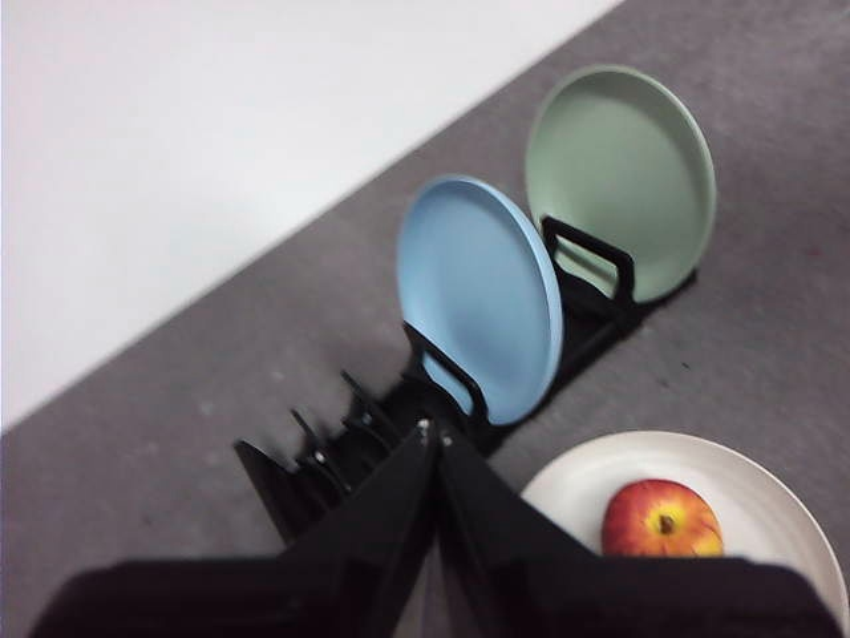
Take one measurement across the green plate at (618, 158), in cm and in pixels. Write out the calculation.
Physical size ≈ 13.9 cm
Edge pixels: (584, 229), (681, 103)
Size in the image = √((681 - 584)² + (229 - 103)²) = 159 px
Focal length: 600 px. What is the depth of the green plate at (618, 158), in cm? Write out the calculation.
Distance from the camera = focal length · physical size / size in the image = 600 · 13.9 / 159 = 52.5 cm
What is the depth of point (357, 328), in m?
0.656
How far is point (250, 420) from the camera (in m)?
0.614
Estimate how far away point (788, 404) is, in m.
0.449
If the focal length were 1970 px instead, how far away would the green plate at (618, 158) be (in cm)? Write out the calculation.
Distance from the camera = focal length · physical size / size in the image = 1970 · 13.9 / 159 = 172.2 cm
